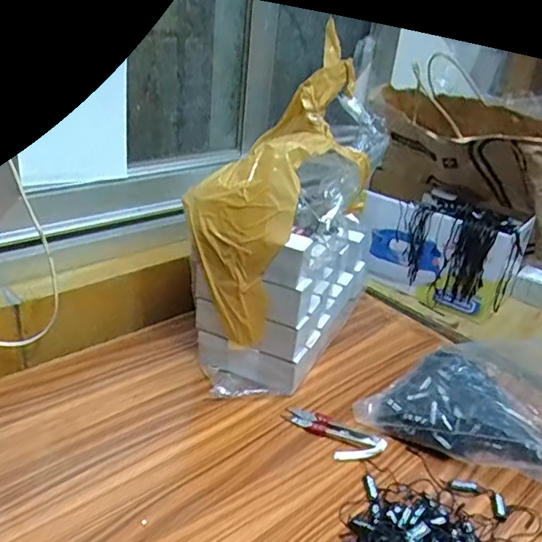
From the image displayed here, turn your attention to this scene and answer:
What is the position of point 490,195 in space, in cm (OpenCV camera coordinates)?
(32.5, -11.2, 82.2)

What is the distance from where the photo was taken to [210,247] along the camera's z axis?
0.575 m

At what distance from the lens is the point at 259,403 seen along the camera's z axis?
0.599 metres

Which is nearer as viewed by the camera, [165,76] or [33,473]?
[33,473]

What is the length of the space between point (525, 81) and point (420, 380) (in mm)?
754

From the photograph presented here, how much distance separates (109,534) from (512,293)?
2.197 feet

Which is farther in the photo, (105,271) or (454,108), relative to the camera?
(454,108)

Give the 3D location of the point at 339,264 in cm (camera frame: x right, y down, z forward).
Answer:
(9.1, -0.8, 74.1)

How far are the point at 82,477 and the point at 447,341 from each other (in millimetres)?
484

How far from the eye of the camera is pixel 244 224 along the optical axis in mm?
558

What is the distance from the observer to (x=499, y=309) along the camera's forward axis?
30.62 inches

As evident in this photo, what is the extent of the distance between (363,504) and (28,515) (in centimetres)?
28.4

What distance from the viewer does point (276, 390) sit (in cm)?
61.5

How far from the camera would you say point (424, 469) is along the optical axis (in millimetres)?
557

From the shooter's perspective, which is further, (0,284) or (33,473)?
(0,284)

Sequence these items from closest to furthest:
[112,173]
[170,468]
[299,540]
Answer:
[299,540] < [170,468] < [112,173]

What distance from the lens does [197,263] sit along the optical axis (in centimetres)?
59.4

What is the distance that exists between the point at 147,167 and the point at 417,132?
39.1cm

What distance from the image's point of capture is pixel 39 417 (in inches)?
21.61

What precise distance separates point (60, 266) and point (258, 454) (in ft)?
1.095

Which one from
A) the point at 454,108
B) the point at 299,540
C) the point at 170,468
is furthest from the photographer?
the point at 454,108

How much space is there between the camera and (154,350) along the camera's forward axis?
0.654m

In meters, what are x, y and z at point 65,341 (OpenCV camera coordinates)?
(-0.246, 0.084, 0.664)
